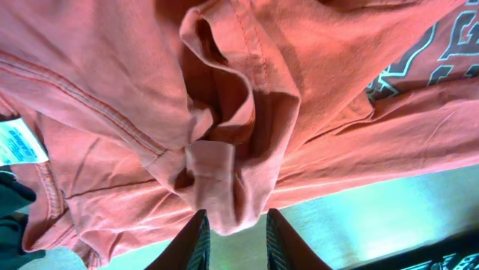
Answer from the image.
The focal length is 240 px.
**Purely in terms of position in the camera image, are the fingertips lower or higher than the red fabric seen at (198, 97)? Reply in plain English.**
In the camera image, the fingertips appear lower than the red fabric seen at (198, 97).

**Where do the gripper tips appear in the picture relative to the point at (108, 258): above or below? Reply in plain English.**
In the picture, the gripper tips are above the point at (108, 258).

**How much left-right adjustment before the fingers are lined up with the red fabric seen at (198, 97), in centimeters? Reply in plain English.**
2.2 cm left to line up with the red fabric seen at (198, 97).

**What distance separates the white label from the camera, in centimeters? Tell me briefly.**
14.8 cm.

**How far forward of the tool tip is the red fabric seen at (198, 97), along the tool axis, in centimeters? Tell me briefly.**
Around 5.9 cm to go.

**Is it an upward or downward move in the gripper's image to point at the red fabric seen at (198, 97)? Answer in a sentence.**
Nudge it up.

